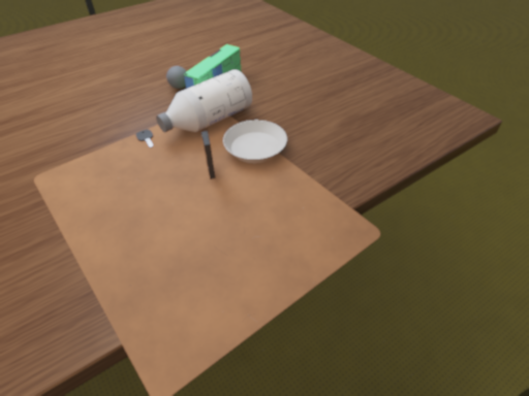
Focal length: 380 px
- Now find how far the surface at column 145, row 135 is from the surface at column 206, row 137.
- 7 inches
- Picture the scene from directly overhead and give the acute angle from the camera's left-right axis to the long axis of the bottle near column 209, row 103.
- 40 degrees
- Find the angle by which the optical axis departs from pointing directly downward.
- 44 degrees
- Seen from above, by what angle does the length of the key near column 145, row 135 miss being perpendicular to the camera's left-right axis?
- 28 degrees
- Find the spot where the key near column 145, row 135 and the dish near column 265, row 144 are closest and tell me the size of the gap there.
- 5 inches
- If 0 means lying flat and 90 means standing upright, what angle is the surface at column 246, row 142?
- 0 degrees
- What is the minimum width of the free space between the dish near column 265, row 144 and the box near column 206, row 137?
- 1 inch
